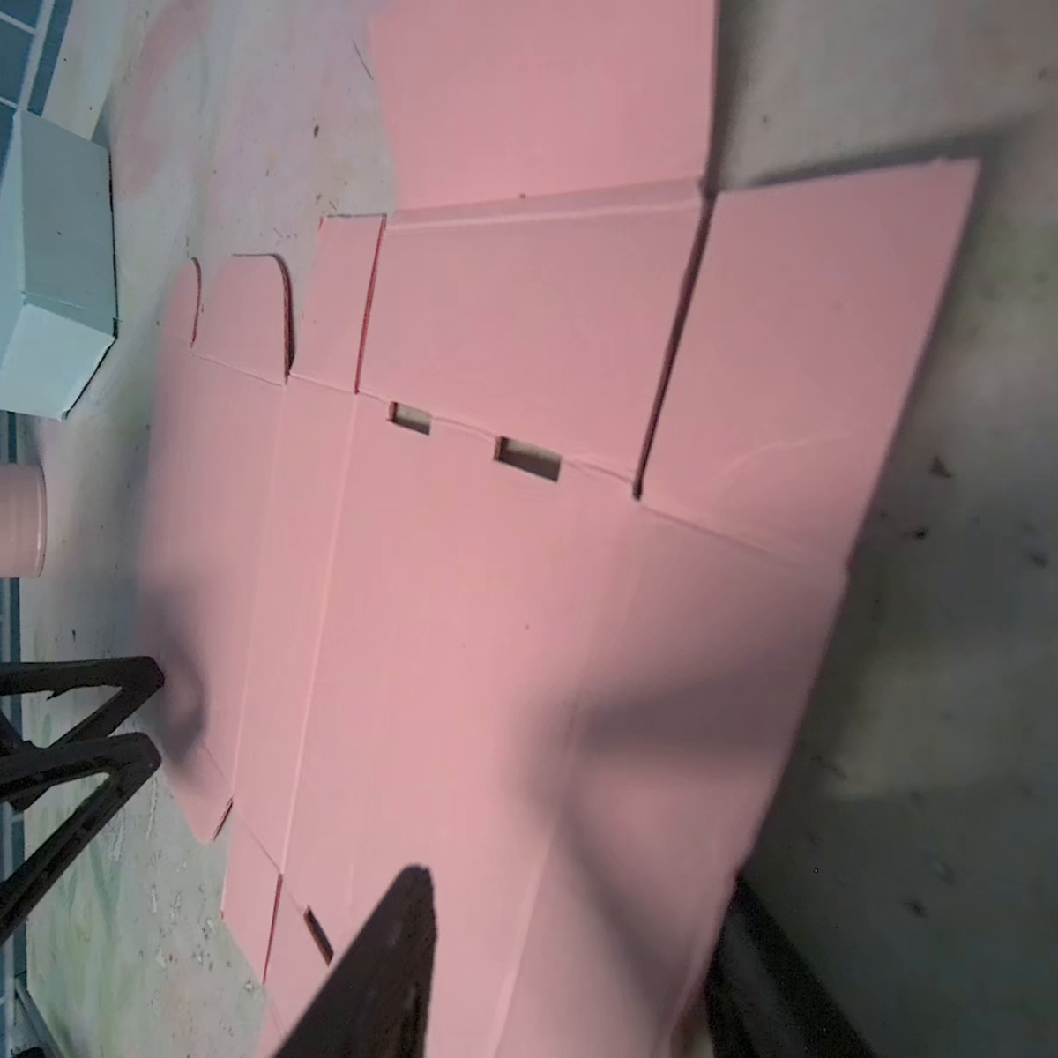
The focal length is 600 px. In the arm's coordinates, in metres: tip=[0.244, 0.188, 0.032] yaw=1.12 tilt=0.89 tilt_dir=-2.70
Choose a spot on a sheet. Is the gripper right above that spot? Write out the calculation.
Sheet: pixel (521, 596)
Where the gripper would land: (594, 871)
Error right in the picture ≈ -0.016 m
Error up in the picture ≈ 0.043 m
Picture right, in the arm's axes = (cos(yaw), sin(yaw)) = (cos(1.12), sin(1.12)) = (0.436, 0.900)
Picture up, in the arm's axes = (-sin(yaw), cos(yaw)) = (-0.900, 0.436)
Move = error right × picture right + error up × picture up = -0.016 × (0.436, 0.900) + 0.043 × (-0.900, 0.436) = (-0.046, 0.004) m
New position = tip + move = (0.244, 0.188) + (-0.046, 0.004) = (0.198, 0.192) m
Distance to move = √((-0.046)² + 0.004²) = 0.046 m
Lined up (within 0.02 m)? 0.046 ≥ 0.02, so no
